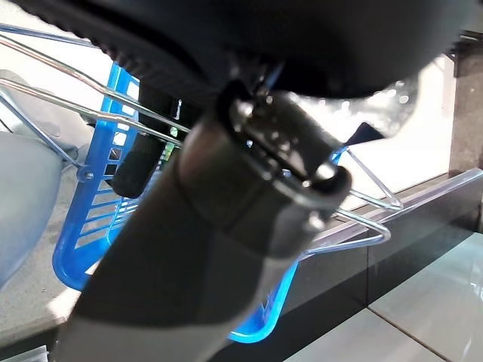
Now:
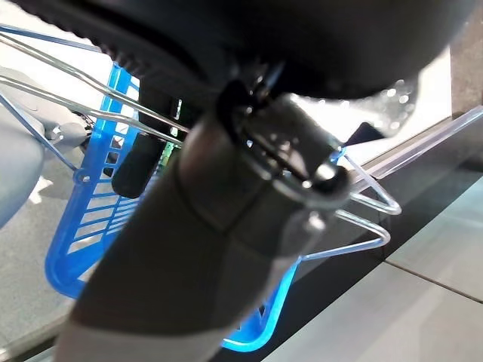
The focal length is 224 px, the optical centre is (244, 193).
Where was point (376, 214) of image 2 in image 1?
[366, 259]
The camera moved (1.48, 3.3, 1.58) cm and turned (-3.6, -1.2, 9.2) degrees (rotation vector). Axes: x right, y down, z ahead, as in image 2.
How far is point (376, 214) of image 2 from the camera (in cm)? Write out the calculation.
Match in image 1: (366, 259)
Lens distortion: small
With the camera's turn undone = (366, 259) rotated by (3.6, 1.2, -9.2) degrees = (378, 224)
Shift in y = 224 - 214 = 10 px
Pixels from centre = 224 - 193 = 31 px
Depth = (focal length * move down - pixels from centre * move ahead) / shift = (224 * 3.3 - 31 * 1.58) / 10 = (739.2 - 48.98) / 10 = 690.22 / 10 = 69.0 cm
